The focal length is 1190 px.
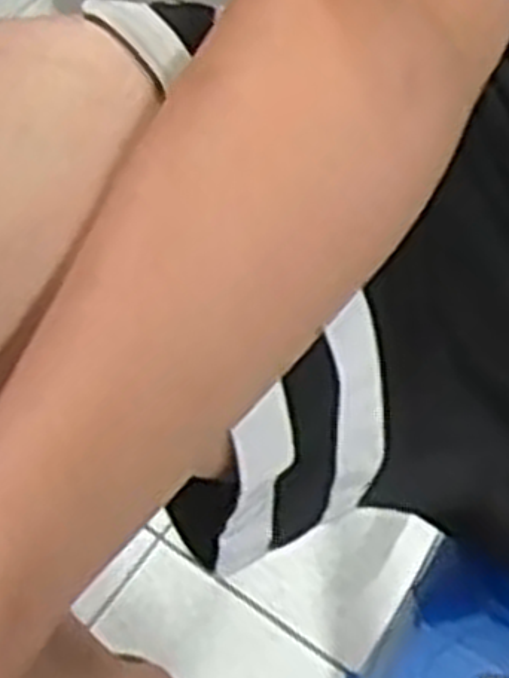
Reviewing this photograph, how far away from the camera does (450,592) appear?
54.5 cm

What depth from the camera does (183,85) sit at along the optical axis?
1.148ft

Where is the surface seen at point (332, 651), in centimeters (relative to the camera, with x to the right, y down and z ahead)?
(4.5, 18.4, 75.3)

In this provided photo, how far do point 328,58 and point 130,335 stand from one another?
0.098 m

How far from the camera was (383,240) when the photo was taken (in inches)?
13.96

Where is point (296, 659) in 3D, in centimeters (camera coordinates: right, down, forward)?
(2.4, 18.7, 74.8)

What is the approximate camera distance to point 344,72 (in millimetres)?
333

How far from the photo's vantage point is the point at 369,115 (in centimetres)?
33.6

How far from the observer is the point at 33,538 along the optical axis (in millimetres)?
297

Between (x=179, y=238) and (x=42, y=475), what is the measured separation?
0.231 feet

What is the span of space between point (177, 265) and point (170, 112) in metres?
0.057

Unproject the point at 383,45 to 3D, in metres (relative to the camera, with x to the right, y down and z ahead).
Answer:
(0.037, -0.084, 0.335)

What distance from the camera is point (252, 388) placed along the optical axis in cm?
34.3

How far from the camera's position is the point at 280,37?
0.338 metres

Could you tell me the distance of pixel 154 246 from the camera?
0.318m
